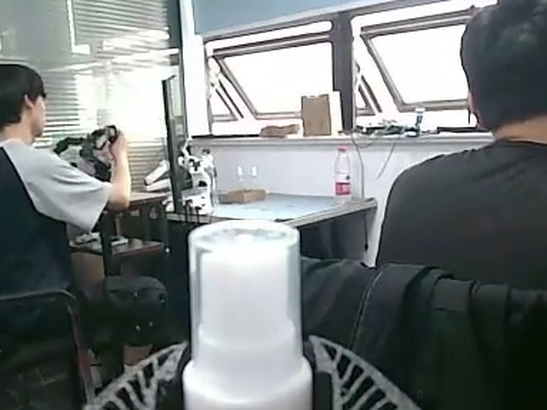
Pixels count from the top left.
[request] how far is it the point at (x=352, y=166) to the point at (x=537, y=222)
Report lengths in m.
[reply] 2.285 meters
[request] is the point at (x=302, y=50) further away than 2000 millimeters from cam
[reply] yes
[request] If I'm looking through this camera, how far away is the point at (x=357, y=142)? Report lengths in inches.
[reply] 117.0 inches
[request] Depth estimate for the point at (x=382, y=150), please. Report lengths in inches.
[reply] 114.3 inches
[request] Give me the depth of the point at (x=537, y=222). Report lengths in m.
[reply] 0.723 meters
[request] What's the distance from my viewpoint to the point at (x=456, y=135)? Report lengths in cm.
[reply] 268.1 centimeters
